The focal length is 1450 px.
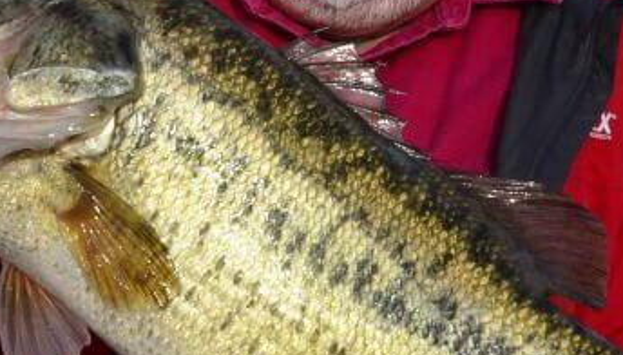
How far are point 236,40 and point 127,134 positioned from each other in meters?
0.25

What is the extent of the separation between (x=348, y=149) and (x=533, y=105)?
20.6 inches

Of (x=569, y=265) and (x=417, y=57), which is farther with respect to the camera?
(x=417, y=57)

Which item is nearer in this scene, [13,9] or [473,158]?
[13,9]

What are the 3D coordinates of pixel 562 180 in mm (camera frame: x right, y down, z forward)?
(479, 7, 2751)

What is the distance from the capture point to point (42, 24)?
7.92ft

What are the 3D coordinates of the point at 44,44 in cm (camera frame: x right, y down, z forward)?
(-43, -22, 240)

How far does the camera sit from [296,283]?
239cm

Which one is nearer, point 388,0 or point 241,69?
point 241,69

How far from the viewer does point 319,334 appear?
7.85 ft

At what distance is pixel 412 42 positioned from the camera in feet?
9.92

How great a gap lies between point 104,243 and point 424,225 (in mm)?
529

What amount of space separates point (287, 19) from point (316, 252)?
0.86 m

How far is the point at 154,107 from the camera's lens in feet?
7.80

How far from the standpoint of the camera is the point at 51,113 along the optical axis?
236 centimetres

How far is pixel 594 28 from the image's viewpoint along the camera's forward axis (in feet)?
9.47

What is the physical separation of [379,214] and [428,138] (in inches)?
19.6

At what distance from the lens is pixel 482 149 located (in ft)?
9.39

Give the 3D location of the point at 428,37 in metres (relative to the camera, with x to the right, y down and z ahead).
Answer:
(0.24, -0.29, 3.04)

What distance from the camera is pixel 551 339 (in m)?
2.44

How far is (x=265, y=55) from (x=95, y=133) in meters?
0.32
